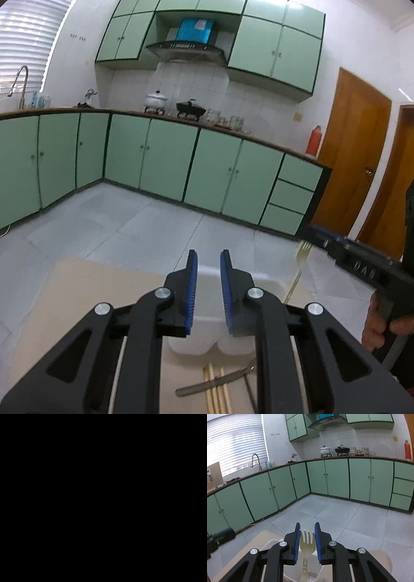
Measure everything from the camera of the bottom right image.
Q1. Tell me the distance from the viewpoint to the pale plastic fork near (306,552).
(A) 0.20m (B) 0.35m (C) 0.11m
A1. (C) 0.11m

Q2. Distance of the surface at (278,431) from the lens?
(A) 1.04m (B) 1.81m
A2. (B) 1.81m

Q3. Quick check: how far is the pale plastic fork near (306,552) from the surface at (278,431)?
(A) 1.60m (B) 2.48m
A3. (B) 2.48m

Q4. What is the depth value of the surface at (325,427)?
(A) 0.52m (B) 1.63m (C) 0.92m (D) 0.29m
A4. (B) 1.63m

